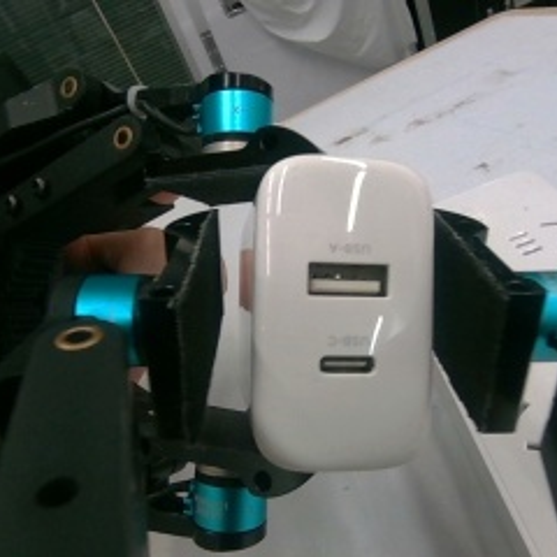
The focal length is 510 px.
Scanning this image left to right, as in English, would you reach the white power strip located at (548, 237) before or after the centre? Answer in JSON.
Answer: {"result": "after"}
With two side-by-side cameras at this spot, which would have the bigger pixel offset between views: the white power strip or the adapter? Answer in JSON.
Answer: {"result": "the adapter"}
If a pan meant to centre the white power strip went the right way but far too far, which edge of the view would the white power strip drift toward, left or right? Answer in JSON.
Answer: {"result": "left"}
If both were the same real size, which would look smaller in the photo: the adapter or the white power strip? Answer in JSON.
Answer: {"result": "the white power strip"}
